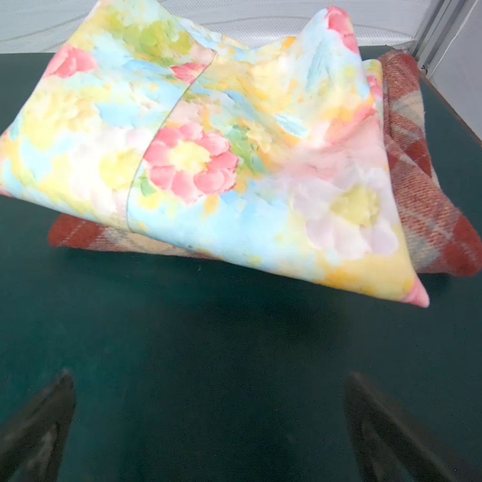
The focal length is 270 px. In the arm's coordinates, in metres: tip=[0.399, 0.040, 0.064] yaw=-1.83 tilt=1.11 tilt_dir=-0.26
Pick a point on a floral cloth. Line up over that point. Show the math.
Floral cloth: pixel (203, 143)
Where the gripper would land: (203, 409)
Offset right in the picture ≈ 0.001 m
Offset up in the picture ≈ 0.104 m
Picture right, in the arm's axes = (cos(yaw), sin(yaw)) = (cos(-1.83), sin(-1.83)) = (-0.256, -0.967)
Picture up, in the arm's axes = (-sin(yaw), cos(yaw)) = (0.967, -0.256)
Move = offset right * picture right + offset up * picture up = 0.001 * (-0.256, -0.967) + 0.104 * (0.967, -0.256) = (0.100, -0.028) m
Target = tip + move = (0.399, 0.040) + (0.100, -0.028) = (0.499, 0.012) m
Length of the move = sqrt(0.100^2 + (-0.028)^2) = 0.104 m
Lined up already (within 0.02 m)? 0.104 >= 0.02, so no
